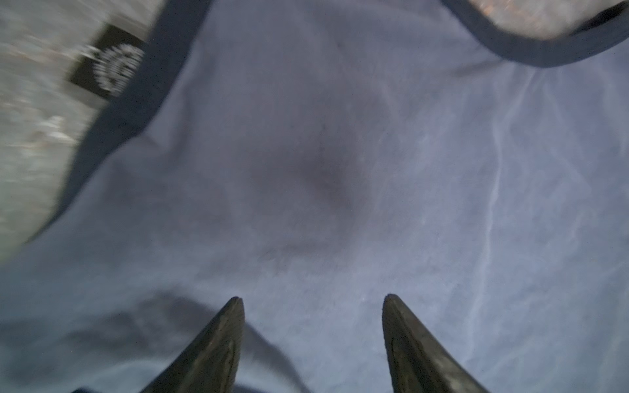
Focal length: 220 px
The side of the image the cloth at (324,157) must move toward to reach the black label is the left.
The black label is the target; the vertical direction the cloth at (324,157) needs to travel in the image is up.
